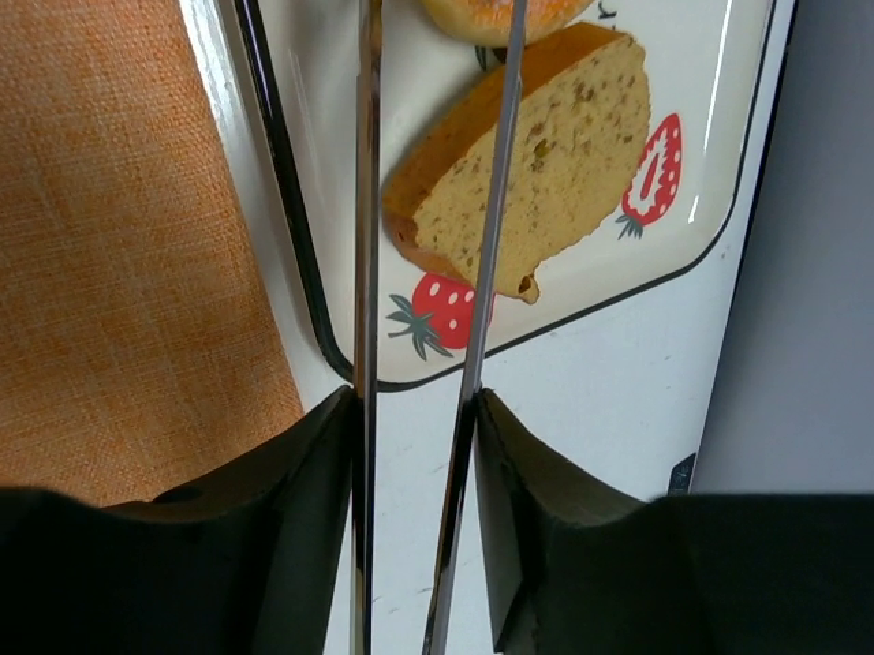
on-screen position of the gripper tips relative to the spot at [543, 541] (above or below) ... above
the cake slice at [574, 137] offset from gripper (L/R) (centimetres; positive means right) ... 6
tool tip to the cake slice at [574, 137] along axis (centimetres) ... 12
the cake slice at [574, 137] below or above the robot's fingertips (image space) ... above
